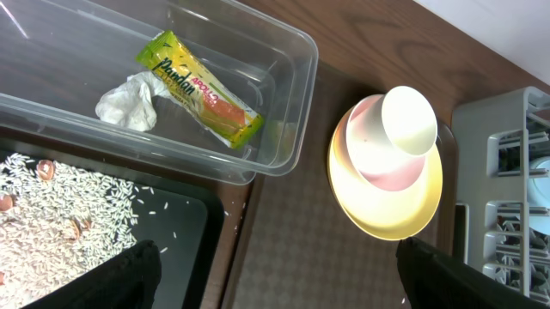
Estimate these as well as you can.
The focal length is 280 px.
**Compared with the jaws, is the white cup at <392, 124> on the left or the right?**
right

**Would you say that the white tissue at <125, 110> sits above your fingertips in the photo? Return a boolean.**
true

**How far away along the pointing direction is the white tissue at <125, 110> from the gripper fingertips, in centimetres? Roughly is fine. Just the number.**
17

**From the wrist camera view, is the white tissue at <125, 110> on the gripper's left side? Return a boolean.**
true

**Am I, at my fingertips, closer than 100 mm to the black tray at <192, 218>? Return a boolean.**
false

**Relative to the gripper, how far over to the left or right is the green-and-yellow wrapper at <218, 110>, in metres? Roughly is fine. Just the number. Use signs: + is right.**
-0.06

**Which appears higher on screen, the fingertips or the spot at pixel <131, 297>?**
the fingertips

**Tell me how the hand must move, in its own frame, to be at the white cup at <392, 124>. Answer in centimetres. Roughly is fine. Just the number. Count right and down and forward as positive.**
[12, 3, 21]

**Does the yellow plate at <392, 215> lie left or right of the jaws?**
right

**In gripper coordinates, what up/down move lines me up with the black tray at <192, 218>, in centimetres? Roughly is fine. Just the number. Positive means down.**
11

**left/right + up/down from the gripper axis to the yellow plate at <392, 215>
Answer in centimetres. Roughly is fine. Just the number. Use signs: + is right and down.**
[15, 16]

